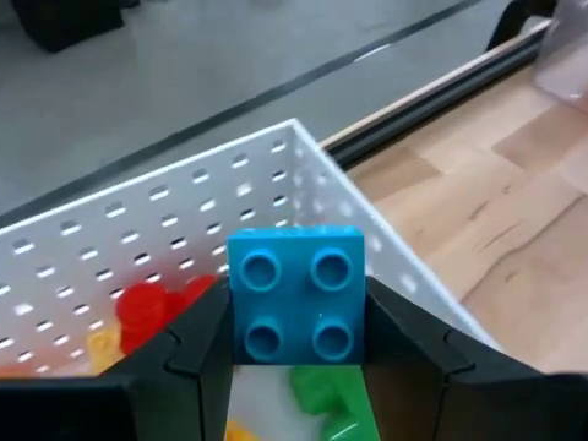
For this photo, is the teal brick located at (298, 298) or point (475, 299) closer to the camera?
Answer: teal brick located at (298, 298)
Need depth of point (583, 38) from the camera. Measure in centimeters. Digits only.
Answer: 35.7
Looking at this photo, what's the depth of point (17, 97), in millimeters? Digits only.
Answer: 1865
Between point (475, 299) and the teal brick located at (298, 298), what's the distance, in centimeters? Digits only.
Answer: 21.2
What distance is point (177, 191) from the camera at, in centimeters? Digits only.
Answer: 17.8
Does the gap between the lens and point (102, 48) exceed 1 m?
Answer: yes
